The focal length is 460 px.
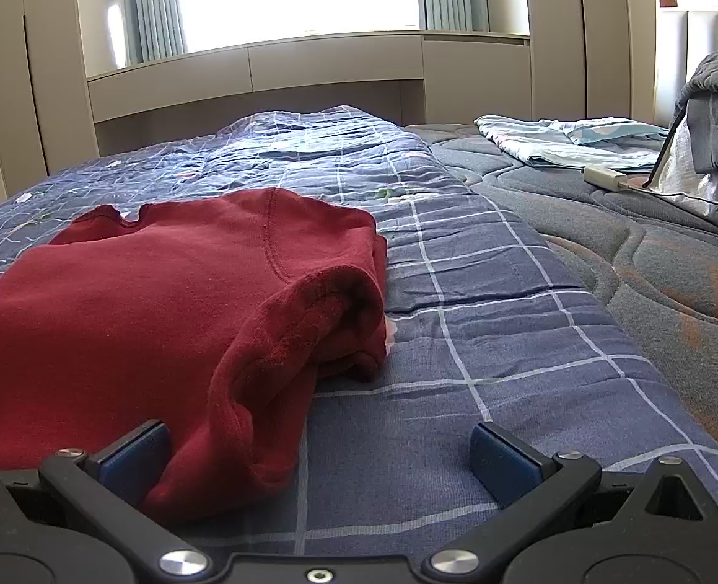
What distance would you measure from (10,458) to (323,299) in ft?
0.399

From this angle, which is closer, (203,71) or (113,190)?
(113,190)

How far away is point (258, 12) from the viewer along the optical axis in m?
1.938

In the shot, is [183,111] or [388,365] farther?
[183,111]

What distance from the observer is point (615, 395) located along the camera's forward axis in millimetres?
164

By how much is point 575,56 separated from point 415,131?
43.98 inches

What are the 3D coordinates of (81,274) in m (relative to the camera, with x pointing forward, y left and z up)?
(0.212, 0.145, 0.011)

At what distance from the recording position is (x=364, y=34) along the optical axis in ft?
5.318

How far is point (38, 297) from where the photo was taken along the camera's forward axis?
187mm

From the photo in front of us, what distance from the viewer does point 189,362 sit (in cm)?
14.7

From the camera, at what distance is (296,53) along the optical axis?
1630 millimetres

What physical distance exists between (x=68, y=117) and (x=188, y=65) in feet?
1.892

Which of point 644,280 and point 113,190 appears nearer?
point 644,280

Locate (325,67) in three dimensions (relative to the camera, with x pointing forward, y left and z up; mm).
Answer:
(1668, 117, 885)

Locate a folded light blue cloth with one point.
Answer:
[563, 139]

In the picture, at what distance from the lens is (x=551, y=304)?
24.4cm

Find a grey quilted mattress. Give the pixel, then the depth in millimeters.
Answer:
(687,287), 325 millimeters

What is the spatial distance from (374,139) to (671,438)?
702 mm

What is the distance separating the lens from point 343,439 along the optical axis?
158 mm
